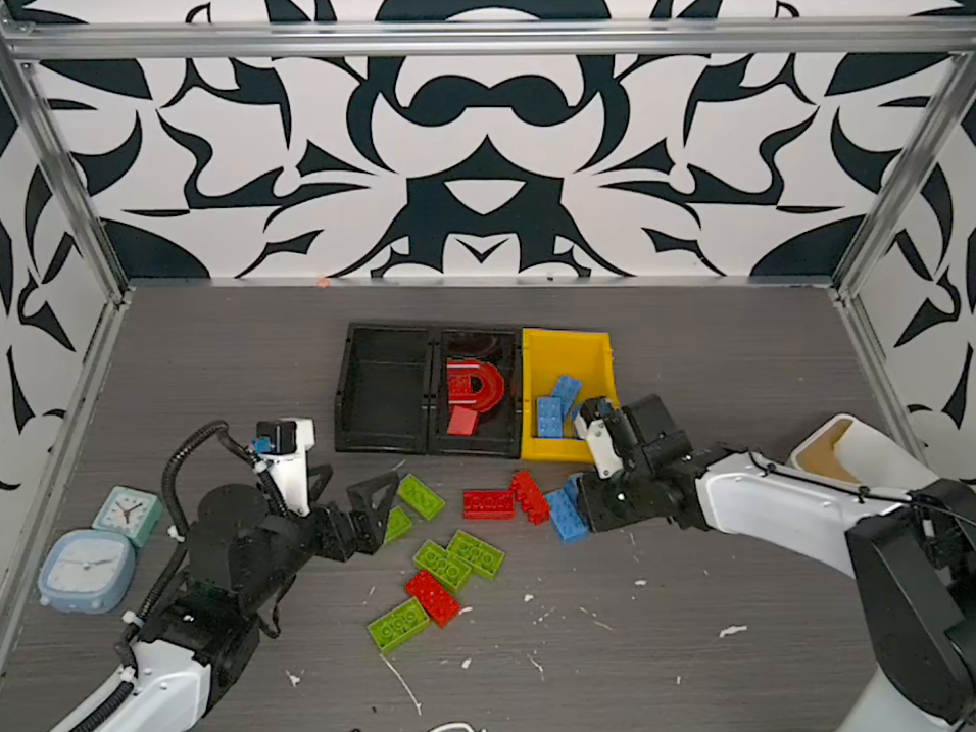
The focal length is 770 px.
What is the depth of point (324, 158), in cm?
111.7
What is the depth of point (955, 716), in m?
0.48
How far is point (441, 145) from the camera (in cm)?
110.0
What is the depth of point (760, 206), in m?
1.19
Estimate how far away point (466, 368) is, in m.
1.12
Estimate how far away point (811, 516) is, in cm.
57.0
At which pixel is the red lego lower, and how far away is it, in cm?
(442, 606), 88.8 cm
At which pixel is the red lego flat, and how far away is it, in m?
(479, 504), 0.979 m
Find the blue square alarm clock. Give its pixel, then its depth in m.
(81, 571), 0.898 m
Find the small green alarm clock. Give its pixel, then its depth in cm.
(136, 514), 95.9 cm
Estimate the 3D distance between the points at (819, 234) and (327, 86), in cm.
78.7
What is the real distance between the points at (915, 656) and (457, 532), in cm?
53.7
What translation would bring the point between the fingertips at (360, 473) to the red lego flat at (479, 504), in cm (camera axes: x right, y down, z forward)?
13.3, 6.1, 15.0
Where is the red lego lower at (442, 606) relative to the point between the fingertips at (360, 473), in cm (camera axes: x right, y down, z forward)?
8.7, 16.2, 5.8
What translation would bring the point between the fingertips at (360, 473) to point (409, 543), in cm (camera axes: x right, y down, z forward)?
4.7, 10.2, 11.5
